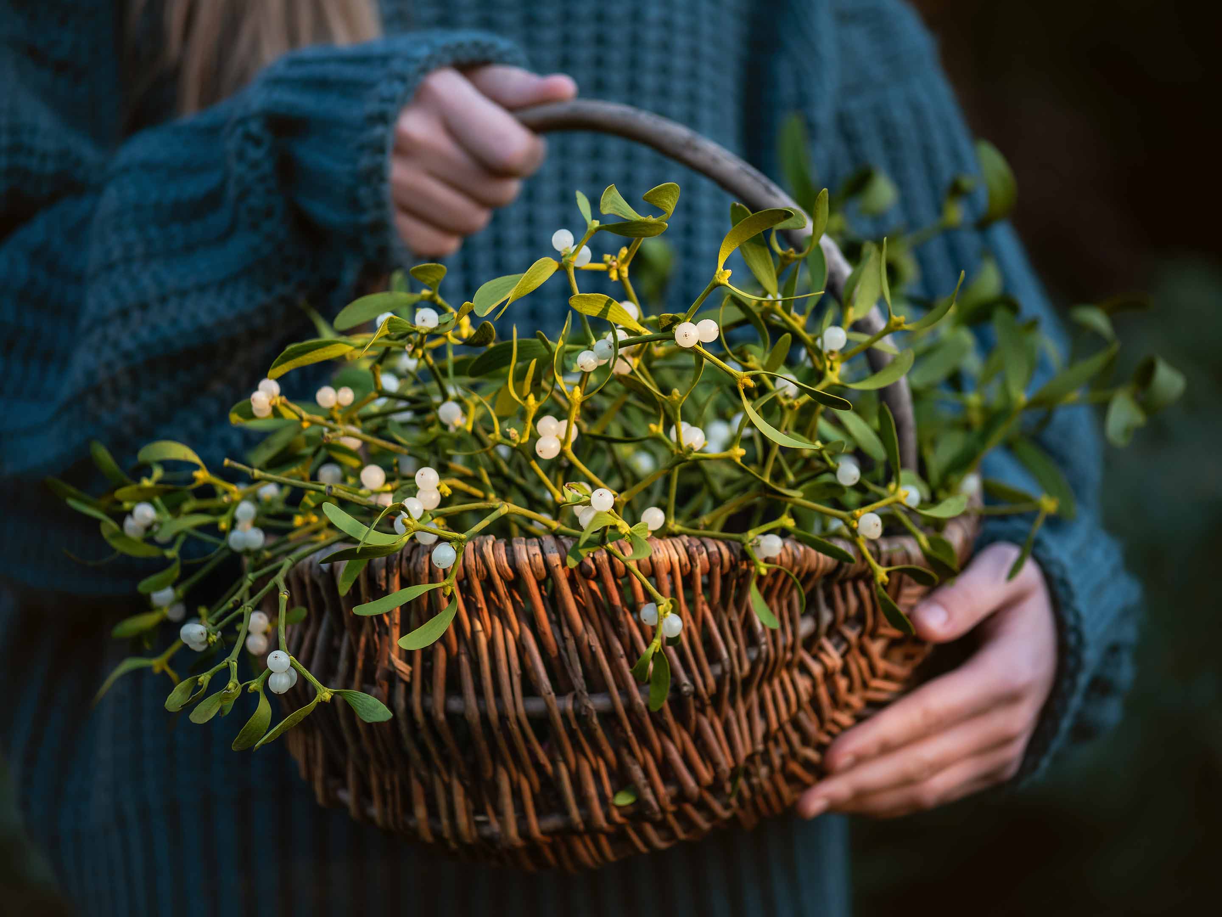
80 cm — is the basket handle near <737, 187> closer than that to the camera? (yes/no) Yes.
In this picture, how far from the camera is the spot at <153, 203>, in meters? 0.708 m.
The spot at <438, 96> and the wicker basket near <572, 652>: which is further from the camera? The spot at <438, 96>.
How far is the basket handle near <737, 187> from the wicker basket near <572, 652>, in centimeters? 19.8 cm.
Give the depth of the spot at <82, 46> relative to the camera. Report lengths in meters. 0.799 m.
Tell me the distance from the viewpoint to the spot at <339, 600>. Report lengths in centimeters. 51.1 cm.
